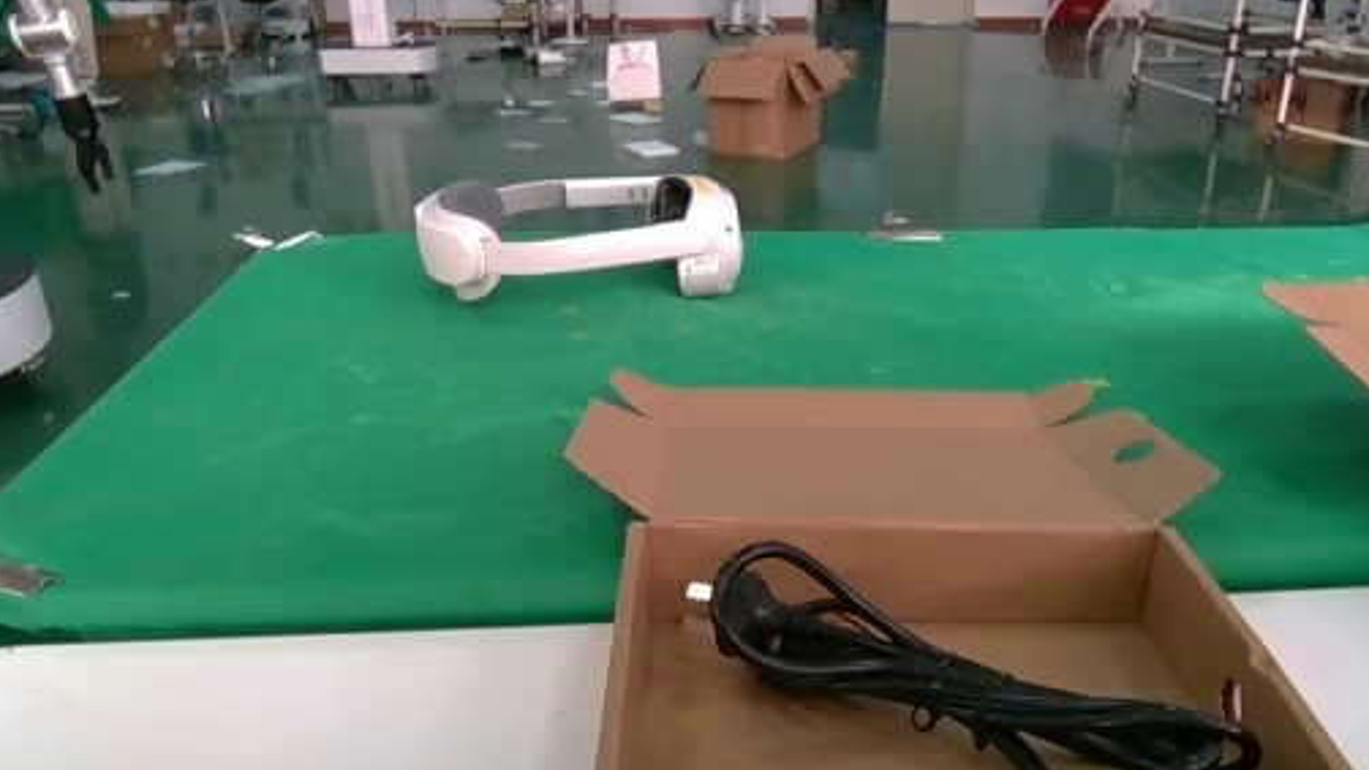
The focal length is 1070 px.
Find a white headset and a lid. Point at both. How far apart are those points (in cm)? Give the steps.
White headset: at (692, 229), depth ~ 88.9 cm
Lid: at (872, 455), depth ~ 60.7 cm
Difference across the image ~ 20.8 cm
Depth difference = 88.9 - 60.7 = 28.2 cm
Total distance = sqrt(difference across the image**2 + depth difference**2) = sqrt(20.8**2 + 28.2**2) = 35.0 cm
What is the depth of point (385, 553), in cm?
53.9
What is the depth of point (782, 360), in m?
0.787
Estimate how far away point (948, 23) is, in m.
6.613
